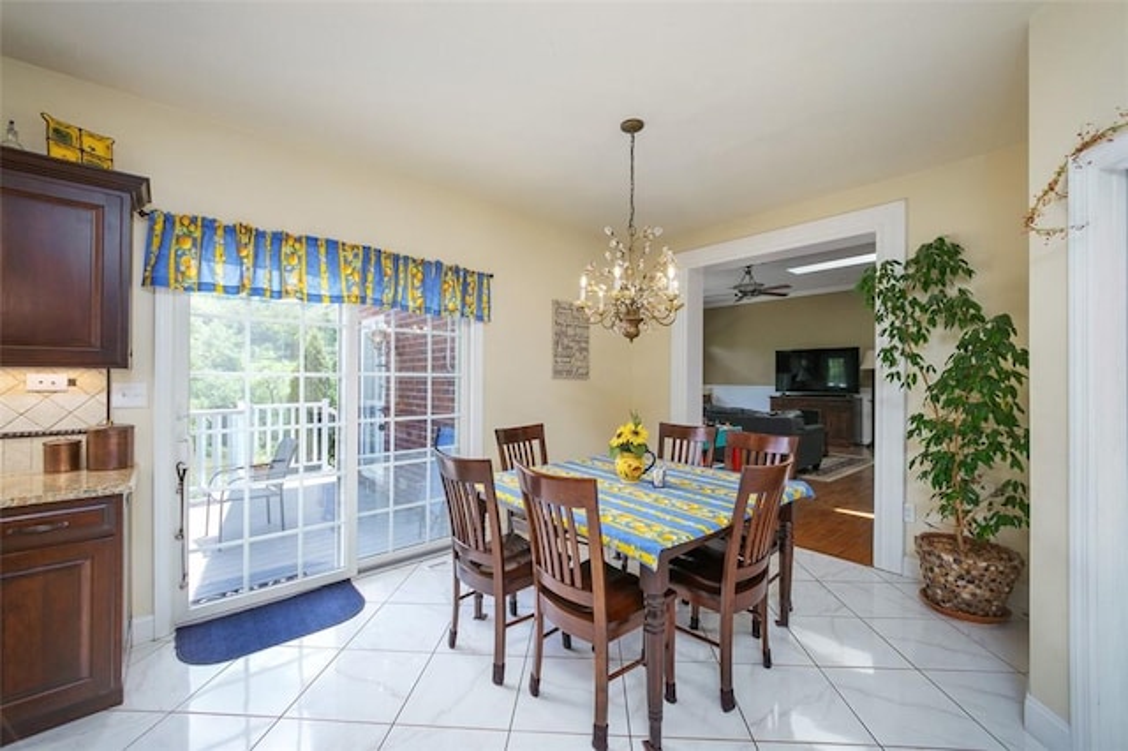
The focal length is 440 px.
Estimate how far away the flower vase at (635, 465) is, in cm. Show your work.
Endpoints: (614, 463), (655, 463)
Physical size ~ 22.3 cm
Apparent size = 655 - 614 = 41 px
Distance = focal length * physical size / apparent size = 440 * 22.3 / 41 = 239.3 cm
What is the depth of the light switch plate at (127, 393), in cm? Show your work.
Endpoints: (110, 395), (148, 395)
Physical size ~ 18.4 cm
Apparent size = 148 - 110 = 38 px
Distance = focal length * physical size / apparent size = 440 * 18.4 / 38 = 213.1 cm
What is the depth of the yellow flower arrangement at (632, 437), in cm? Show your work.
Endpoints: (632, 412), (632, 454)
Physical size ~ 22.9 cm
Apparent size = 454 - 412 = 42 px
Distance = focal length * physical size / apparent size = 440 * 22.9 / 42 = 239.9 cm
